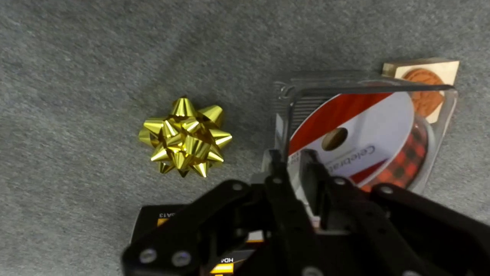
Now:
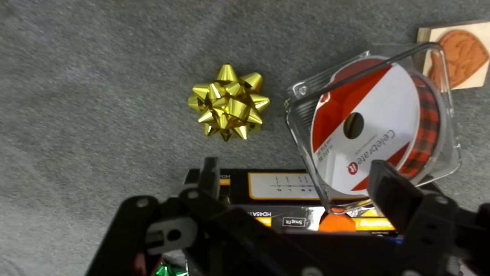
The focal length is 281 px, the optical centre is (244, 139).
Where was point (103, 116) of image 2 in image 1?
[35, 151]
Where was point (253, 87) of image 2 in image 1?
[213, 121]
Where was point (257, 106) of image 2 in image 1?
[218, 142]
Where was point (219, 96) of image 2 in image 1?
[174, 133]
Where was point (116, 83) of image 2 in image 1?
[50, 115]
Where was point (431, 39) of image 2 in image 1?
[396, 76]
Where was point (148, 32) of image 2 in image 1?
[89, 58]
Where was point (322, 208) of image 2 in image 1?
hidden
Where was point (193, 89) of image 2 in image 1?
[145, 123]
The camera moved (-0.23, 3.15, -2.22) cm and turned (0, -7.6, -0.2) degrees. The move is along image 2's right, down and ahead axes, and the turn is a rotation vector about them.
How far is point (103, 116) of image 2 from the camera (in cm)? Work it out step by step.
Match in image 1: (35, 151)
Lens distortion: small
With the camera's turn undone = (35, 151) rotated by (0, 7.6, 0.2) degrees = (88, 149)
Shift in y = 149 - 116 = 33 px
Pixels from centre = 149 - 139 = 10 px
Depth = (focal length * move down - pixels from centre * move ahead) / shift = (281 * 3.15 - 10 * (-2.22)) / 33 = (885.15 - (-22.2)) / 33 = 907.35 / 33 = 27.5 cm
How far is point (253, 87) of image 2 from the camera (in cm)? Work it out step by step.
Match in image 1: (213, 121)
Lens distortion: small
With the camera's turn undone = (213, 121) rotated by (0, 7.6, 0.2) degrees = (250, 121)
Shift in y = 121 - 87 = 34 px
Pixels from centre = 121 - 139 = -18 px
Depth = (focal length * move down - pixels from centre * move ahead) / shift = (281 * 3.15 - (-18) * (-2.22)) / 34 = (885.15 - 39.96) / 34 = 845.19 / 34 = 24.9 cm
